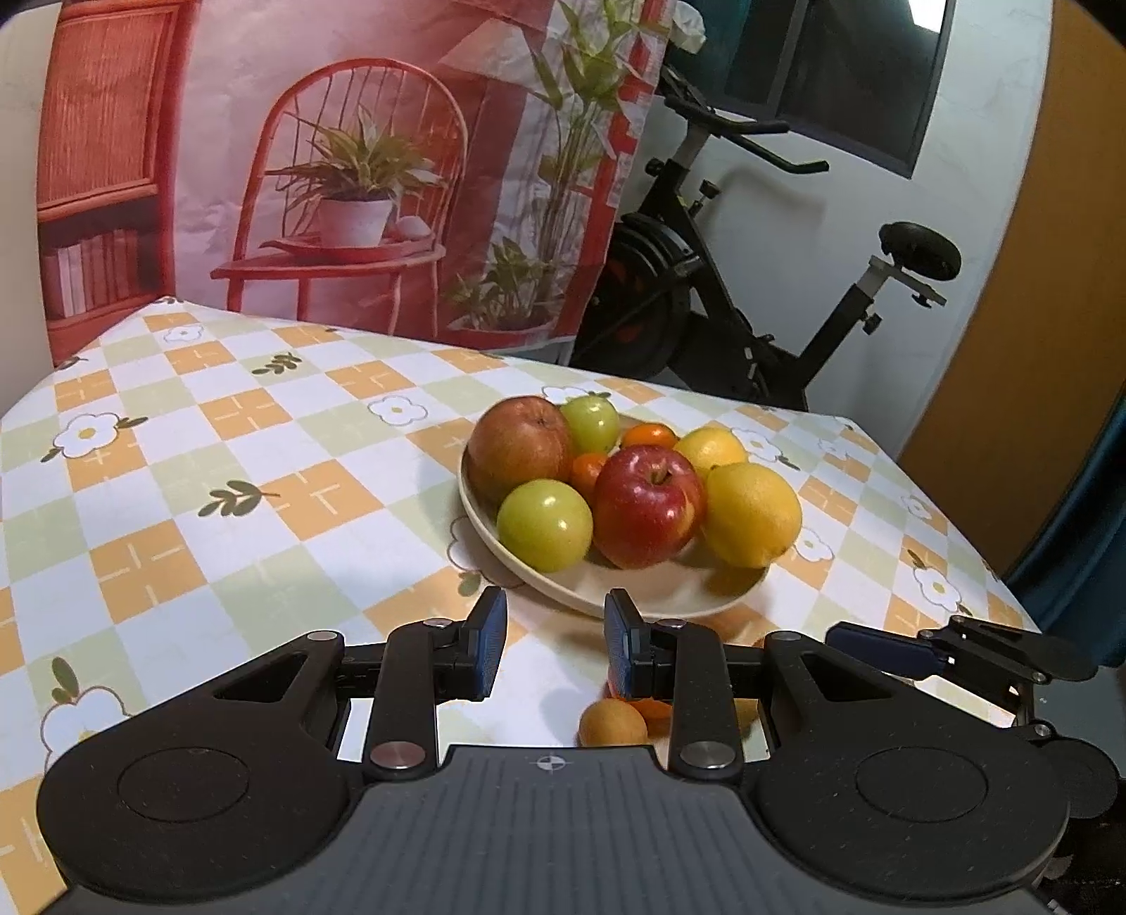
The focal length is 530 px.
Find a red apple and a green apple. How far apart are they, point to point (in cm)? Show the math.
Red apple: at (648, 507), depth ~ 25.6 cm
Green apple: at (546, 525), depth ~ 24.6 cm
Gap in the image plane ~ 5.1 cm
Depth gap = 25.6 - 24.6 = 1.0 cm
Distance = sqrt(gap in the image plane**2 + depth gap**2) = sqrt(5.1**2 + 1.0**2) = 5.2 cm
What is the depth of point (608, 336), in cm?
145.4
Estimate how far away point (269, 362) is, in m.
0.386
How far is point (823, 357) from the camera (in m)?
1.093
